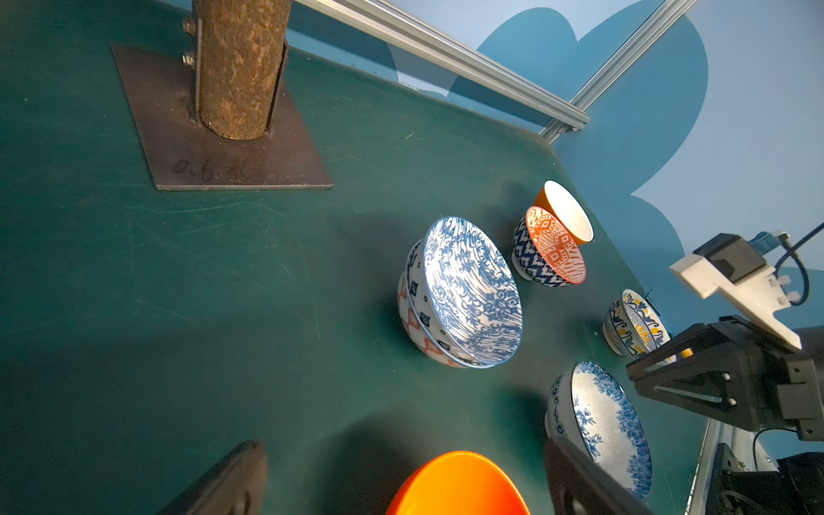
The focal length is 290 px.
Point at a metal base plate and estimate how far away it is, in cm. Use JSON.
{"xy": [195, 159], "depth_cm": 22.4}
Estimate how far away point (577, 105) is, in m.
0.690
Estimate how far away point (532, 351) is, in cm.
34.0
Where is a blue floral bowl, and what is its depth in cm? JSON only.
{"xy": [590, 412], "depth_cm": 30.9}
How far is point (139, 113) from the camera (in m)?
0.217
